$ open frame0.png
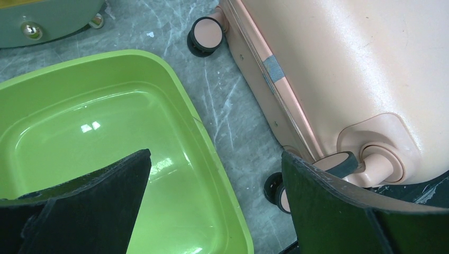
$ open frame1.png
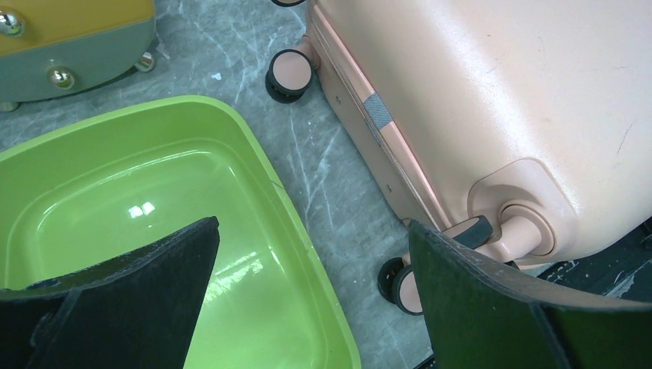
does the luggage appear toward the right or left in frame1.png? Left
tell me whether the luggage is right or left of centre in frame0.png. Right
